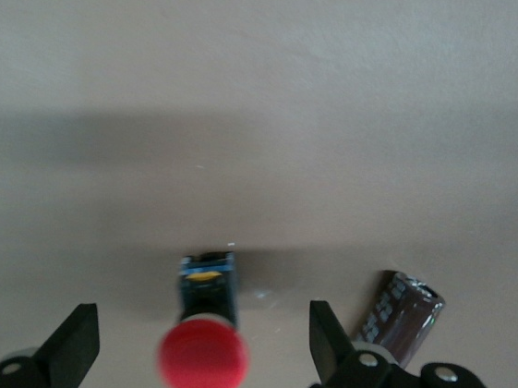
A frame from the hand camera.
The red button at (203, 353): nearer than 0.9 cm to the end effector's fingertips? No
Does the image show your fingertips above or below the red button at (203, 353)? Above
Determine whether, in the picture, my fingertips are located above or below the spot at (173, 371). Above
